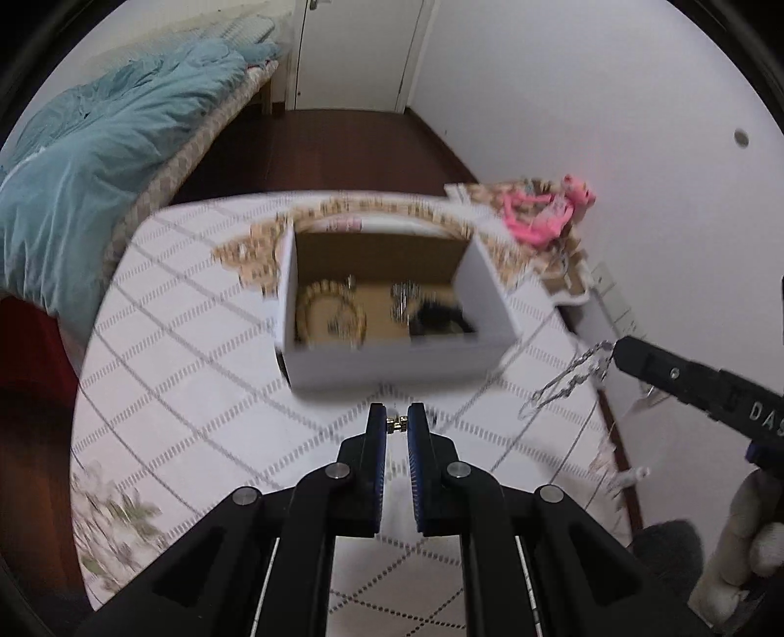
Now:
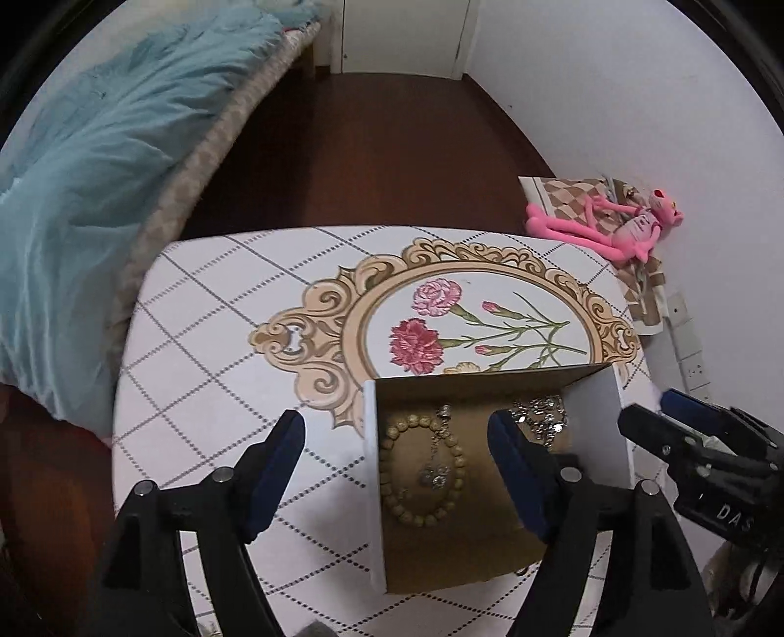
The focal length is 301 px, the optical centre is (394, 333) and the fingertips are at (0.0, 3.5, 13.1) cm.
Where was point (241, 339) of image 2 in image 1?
[204, 254]
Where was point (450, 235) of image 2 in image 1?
[356, 196]
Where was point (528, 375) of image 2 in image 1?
[410, 239]
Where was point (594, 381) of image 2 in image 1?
[465, 259]
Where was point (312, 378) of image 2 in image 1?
[252, 271]
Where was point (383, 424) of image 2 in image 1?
[301, 291]
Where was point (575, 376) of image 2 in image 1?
[453, 260]
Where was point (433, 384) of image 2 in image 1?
[341, 254]
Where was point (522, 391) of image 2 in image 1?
[416, 278]
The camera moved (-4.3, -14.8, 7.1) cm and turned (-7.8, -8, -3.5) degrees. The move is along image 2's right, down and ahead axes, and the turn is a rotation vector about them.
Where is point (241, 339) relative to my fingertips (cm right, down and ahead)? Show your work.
Match in image 1: (204, 254)
Lens distortion: too large to triangulate
Depth ≈ 22.9 cm
Right of the camera ≈ -12.9 cm
Down from the camera ≈ 0.5 cm
From the fingertips = (right, down, depth) − fingertips = (-12.9, 0.5, 22.9) − (0.0, 3.5, 13.1) = (-12.9, -3.0, 9.8) cm
Between the fingers? no
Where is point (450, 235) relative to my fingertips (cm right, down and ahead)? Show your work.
Match in image 1: (356, 196)
Lens distortion: too large to triangulate
Depth ≈ 29.5 cm
Right of the camera ≈ 5.7 cm
Down from the camera ≈ -10.0 cm
From the fingertips = (right, down, depth) − fingertips = (5.7, -10.0, 29.5) − (0.0, 3.5, 13.1) = (5.7, -13.5, 16.4) cm
Between the fingers? no
